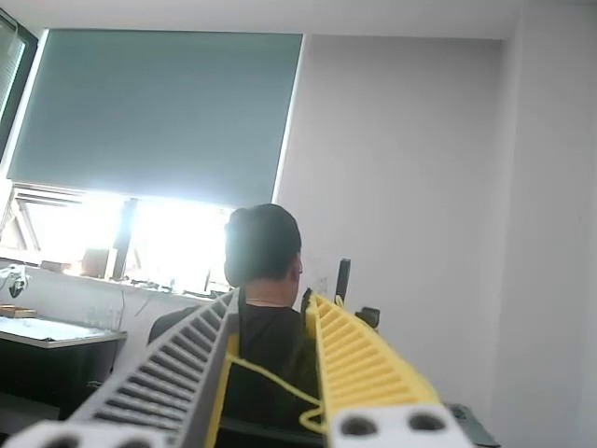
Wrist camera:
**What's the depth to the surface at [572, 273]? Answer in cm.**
About 146.6 centimetres

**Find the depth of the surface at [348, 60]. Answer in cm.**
About 205.9 centimetres

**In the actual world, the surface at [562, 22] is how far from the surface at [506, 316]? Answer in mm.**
About 1184 millimetres

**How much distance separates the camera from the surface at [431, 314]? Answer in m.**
About 1.693 metres

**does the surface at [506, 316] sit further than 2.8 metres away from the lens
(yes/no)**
No

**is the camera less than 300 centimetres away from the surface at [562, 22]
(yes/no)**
Yes

